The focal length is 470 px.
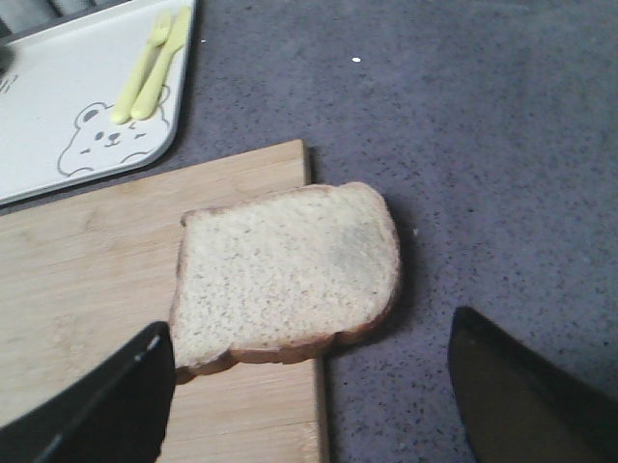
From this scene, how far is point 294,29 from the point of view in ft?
1.512

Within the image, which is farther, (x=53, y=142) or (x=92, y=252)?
(x=53, y=142)

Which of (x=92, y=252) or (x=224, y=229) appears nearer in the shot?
(x=224, y=229)

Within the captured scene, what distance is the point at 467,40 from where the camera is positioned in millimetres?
380

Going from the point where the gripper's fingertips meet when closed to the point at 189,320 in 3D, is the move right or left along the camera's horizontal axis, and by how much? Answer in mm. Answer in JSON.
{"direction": "left", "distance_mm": 70}

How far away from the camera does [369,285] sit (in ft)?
0.836

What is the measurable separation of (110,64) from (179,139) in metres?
0.172

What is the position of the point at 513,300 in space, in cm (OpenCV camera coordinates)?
(11.2, 4.3, 25.9)

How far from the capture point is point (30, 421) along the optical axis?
74 mm

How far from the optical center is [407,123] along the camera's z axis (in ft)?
1.153

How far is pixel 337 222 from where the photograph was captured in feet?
0.926

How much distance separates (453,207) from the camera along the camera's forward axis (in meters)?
0.301

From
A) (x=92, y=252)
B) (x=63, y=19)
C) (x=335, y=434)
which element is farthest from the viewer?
(x=63, y=19)

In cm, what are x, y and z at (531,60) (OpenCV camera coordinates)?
(16.4, -11.7, 34.9)

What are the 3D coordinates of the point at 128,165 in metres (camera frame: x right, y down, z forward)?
(-0.148, -0.046, 0.401)

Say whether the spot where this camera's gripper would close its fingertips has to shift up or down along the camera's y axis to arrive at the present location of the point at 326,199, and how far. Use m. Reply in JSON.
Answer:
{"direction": "up", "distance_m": 0.045}

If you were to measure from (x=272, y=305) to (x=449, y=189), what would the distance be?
13.8 cm

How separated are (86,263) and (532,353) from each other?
0.327 metres

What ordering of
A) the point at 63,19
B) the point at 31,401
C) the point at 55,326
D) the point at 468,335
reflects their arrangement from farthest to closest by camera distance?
1. the point at 63,19
2. the point at 55,326
3. the point at 31,401
4. the point at 468,335

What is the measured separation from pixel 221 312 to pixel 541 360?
20.7 centimetres

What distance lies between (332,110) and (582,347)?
24.0cm

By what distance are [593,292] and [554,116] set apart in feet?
0.416

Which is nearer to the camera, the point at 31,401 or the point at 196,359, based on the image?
the point at 196,359

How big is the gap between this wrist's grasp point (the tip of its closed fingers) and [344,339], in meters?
0.137

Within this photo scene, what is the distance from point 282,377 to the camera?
258mm

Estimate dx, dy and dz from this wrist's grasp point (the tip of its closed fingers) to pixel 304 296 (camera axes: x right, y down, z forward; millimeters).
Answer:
(-4, 10, 145)

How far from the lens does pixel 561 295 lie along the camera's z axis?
25.3cm
